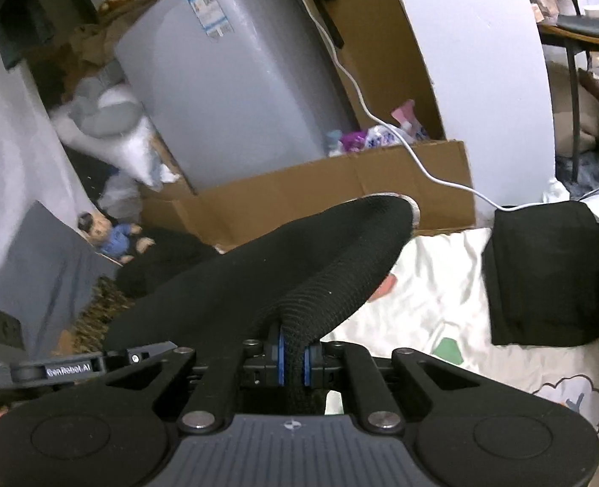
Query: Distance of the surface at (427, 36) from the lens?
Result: Approximately 0.425 metres.
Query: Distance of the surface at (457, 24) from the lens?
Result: Approximately 0.387 metres.
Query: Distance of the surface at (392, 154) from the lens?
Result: Approximately 0.597 metres.
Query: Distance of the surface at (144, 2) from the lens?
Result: Approximately 0.808 metres.
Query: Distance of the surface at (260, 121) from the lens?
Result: Approximately 0.751 metres.
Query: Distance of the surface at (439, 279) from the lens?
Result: Approximately 0.552 metres.
